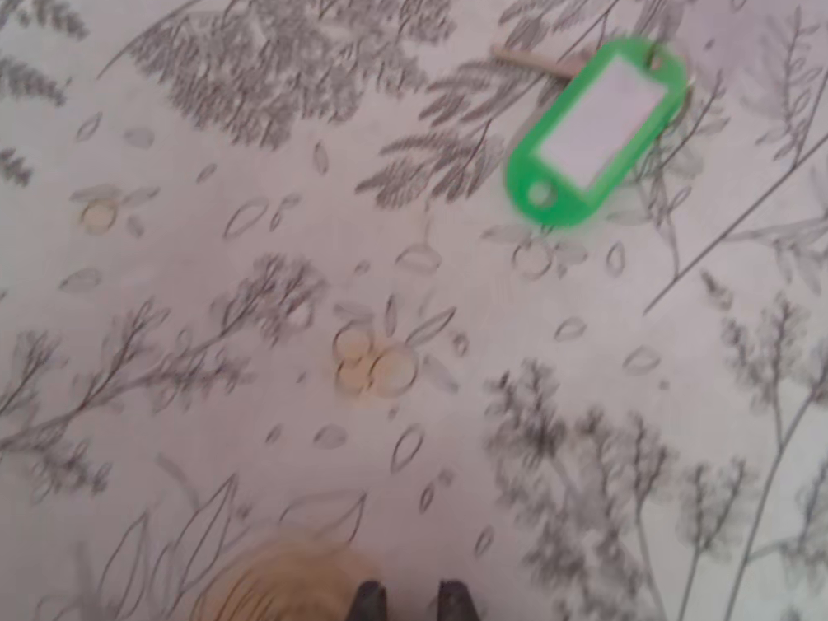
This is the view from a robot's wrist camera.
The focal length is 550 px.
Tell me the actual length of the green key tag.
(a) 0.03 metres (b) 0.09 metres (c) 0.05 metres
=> c
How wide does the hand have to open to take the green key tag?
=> 0.02 metres
